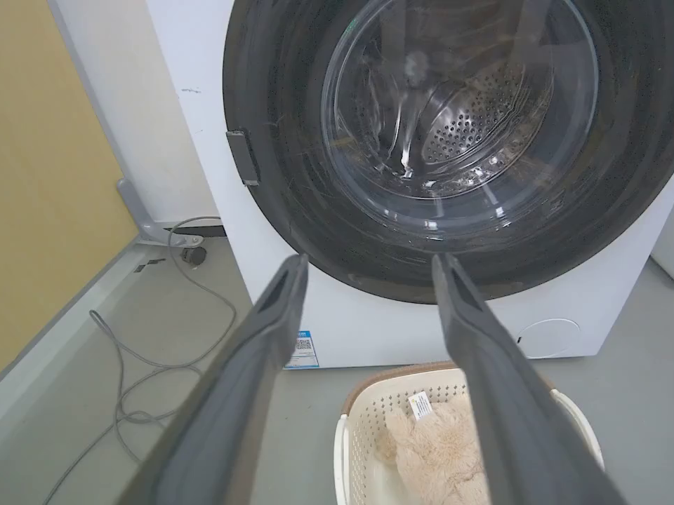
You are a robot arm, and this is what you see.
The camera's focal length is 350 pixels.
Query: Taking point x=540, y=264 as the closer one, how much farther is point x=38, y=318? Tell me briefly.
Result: 15.5 inches.
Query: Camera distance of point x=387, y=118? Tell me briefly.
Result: It's about 16.3 inches away.
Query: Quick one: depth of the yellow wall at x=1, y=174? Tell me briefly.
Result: That's 28.7 inches.
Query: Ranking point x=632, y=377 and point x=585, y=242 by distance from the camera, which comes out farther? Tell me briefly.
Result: Farther: point x=632, y=377
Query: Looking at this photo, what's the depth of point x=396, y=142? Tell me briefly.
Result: Point x=396, y=142 sits about 17.1 inches away.
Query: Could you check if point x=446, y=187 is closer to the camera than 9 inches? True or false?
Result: false
